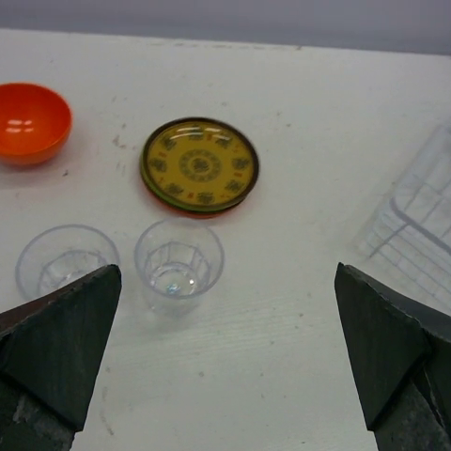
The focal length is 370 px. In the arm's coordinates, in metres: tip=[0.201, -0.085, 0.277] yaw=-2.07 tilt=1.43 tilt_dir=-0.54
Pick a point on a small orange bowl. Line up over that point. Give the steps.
Small orange bowl: at (17, 122)
Spot straight below the gripper: (174, 395)
Error right in the image ≈ -0.222 m
Error up in the image ≈ 0.292 m
Image right, in the arm's axes = (cos(yaw), sin(yaw)) = (cos(-2.07), sin(-2.07)) = (-0.479, -0.878)
Image up, in the arm's axes = (-sin(yaw), cos(yaw)) = (0.878, -0.479)
Move = error right × image right + error up × image up = -0.222 × (-0.479, -0.878) + 0.292 × (0.878, -0.479) = (0.363, 0.055) m
Target = tip + move = (0.201, -0.085) + (0.363, 0.055) = (0.564, -0.030) m
Distance to move = √(0.363² + 0.055²) = 0.367 m
Already lined up (within 0.02 m)? 0.367 ≥ 0.02, so no
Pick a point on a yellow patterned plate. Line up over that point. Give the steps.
Yellow patterned plate: at (200, 165)
Spot straight below the gripper: (174, 395)
Error right in the image ≈ 0.005 m
Error up in the image ≈ 0.275 m
Image right, in the arm's axes = (cos(yaw), sin(yaw)) = (cos(-2.07), sin(-2.07)) = (-0.479, -0.878)
Image up, in the arm's axes = (-sin(yaw), cos(yaw)) = (0.878, -0.479)
Move = error right × image right + error up × image up = 0.005 × (-0.479, -0.878) + 0.275 × (0.878, -0.479) = (0.239, -0.136) m
Target = tip + move = (0.201, -0.085) + (0.239, -0.136) = (0.440, -0.221) m
Distance to move = √(0.239² + (-0.136)²) = 0.275 m
Already lined up (within 0.02 m)? 0.275 ≥ 0.02, so no
